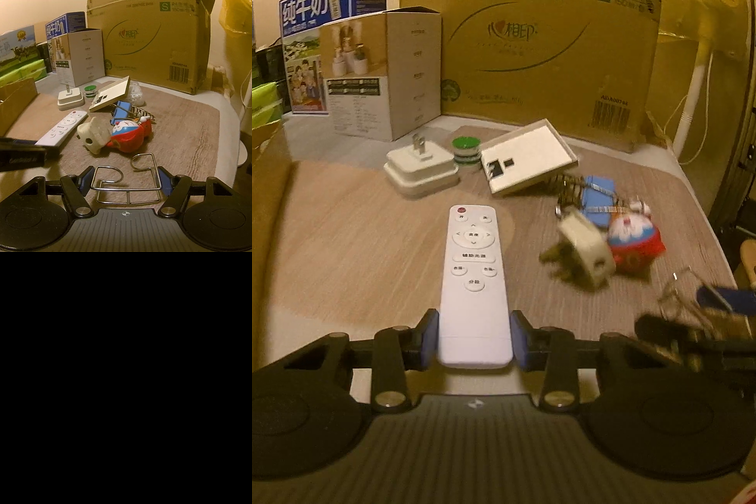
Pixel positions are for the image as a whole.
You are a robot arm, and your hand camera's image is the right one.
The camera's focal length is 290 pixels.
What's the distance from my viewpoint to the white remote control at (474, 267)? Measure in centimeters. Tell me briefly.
The white remote control at (474, 267) sits about 16.3 centimeters away.
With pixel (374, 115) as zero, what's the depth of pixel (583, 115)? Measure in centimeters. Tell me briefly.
Looks like 5.7 centimeters.
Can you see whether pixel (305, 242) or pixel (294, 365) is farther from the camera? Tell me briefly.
Pixel (305, 242) is more distant.
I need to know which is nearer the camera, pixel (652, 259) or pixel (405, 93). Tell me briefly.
Pixel (652, 259) is in front.
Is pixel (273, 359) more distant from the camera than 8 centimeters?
Yes
